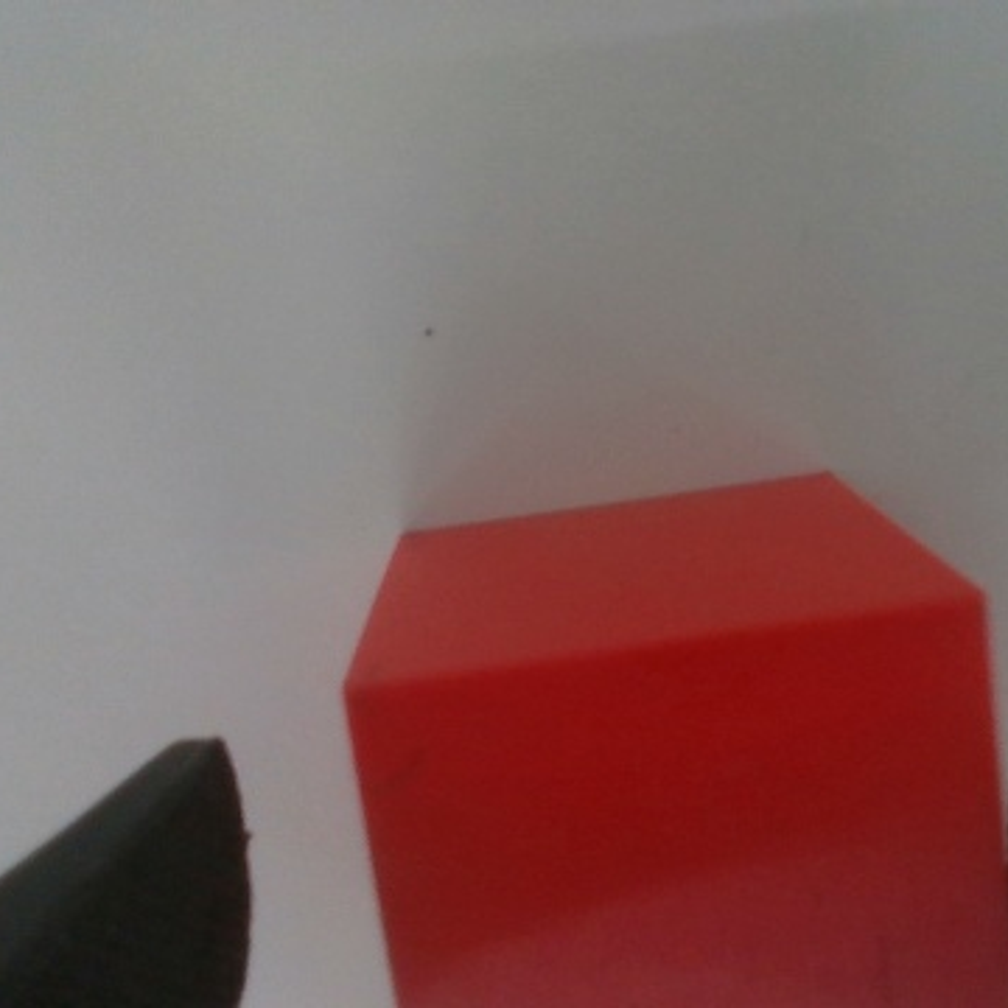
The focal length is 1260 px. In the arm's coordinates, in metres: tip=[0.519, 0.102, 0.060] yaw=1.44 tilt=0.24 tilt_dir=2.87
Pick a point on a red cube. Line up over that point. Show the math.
Red cube: at (673, 723)
Where the gripper would land: (649, 815)
Error right in the image ≈ 0.001 m
Error up in the image ≈ 0.013 m
Image right, in the arm's axes = (cos(yaw), sin(yaw)) = (cos(1.44), sin(1.44)) = (0.130, 0.991)
Image up, in the arm's axes = (-sin(yaw), cos(yaw)) = (-0.991, 0.130)
Move = error right × image right + error up × image up = 0.001 × (0.130, 0.991) + 0.013 × (-0.991, 0.130) = (-0.013, 0.003) m
Target = tip + move = (0.519, 0.102) + (-0.013, 0.003) = (0.506, 0.105) m
Length of the move = √((-0.013)² + 0.003²) = 0.013 m
Already lined up (within 0.02 m)? 0.013 < 0.02, so yes
